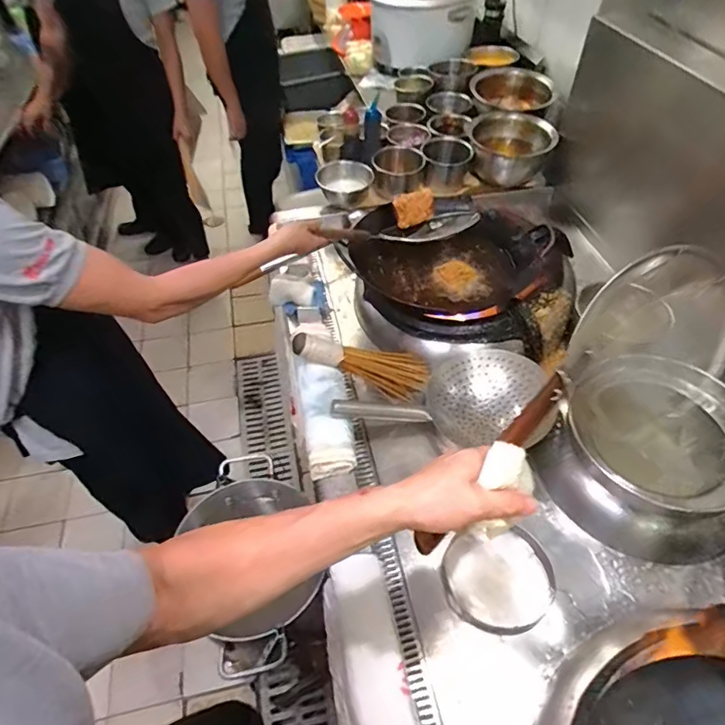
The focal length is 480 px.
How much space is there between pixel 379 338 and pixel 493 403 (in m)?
0.310

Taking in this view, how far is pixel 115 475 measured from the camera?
1085 mm

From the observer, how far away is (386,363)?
1.024 metres

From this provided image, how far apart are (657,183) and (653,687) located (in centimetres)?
157.5

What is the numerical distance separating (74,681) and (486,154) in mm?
1514

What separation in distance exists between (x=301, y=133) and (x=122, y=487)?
1.724 m

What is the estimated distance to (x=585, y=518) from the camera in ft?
2.957

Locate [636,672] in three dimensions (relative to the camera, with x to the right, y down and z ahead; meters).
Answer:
(0.348, 0.395, 0.614)

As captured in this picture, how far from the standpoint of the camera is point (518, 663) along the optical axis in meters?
0.756

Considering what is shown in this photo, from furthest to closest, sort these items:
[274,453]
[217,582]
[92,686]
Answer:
1. [274,453]
2. [92,686]
3. [217,582]

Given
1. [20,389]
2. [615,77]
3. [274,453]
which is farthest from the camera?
[274,453]

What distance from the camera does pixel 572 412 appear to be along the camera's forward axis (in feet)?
2.947

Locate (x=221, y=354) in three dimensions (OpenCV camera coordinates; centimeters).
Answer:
(-62.3, -3.6, 212.8)

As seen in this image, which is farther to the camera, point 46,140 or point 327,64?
point 327,64

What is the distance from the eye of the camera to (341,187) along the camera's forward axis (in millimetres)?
1477

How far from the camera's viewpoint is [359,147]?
1490 millimetres

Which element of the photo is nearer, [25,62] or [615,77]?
[615,77]

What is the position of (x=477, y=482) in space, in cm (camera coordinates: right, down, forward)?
(12.0, 12.5, 50.4)

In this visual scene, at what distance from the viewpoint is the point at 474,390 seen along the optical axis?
1.044m

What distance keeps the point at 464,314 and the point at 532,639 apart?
2.059 ft

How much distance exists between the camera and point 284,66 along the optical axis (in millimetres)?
1987

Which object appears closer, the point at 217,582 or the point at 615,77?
the point at 217,582

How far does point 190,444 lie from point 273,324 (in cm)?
108.9
